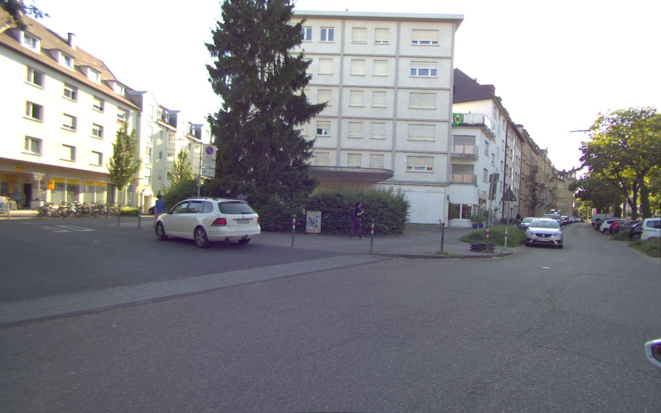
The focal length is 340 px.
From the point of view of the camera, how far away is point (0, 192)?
87.3 ft

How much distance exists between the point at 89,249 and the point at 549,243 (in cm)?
2013

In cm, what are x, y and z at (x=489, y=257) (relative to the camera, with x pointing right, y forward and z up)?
(509, 1106, -152)

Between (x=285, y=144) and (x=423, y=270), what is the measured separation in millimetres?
11187

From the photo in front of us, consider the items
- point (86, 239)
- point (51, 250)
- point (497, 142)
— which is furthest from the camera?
point (497, 142)

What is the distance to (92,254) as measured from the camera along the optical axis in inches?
321

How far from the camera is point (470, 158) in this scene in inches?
1418

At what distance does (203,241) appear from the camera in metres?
10.2

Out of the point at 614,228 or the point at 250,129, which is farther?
the point at 614,228

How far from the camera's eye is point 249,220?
1054 cm

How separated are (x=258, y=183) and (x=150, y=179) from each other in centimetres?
3602

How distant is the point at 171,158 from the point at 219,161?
97.2ft

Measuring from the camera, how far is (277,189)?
16.7m

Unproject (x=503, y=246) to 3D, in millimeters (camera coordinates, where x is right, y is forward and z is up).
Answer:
(7341, 14606, -1549)

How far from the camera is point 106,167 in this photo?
3200 cm

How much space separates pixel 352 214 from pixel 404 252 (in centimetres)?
501

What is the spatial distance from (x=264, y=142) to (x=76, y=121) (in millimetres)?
28019

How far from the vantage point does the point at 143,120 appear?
43775 millimetres

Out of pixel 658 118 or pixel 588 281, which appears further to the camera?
pixel 658 118

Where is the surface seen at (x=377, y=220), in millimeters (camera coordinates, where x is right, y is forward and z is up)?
(2353, 18053, -609)

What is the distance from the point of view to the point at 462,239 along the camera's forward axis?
58.4 ft

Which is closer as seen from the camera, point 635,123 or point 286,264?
point 286,264

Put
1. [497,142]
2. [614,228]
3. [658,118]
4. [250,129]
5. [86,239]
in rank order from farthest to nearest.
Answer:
[497,142]
[658,118]
[614,228]
[250,129]
[86,239]
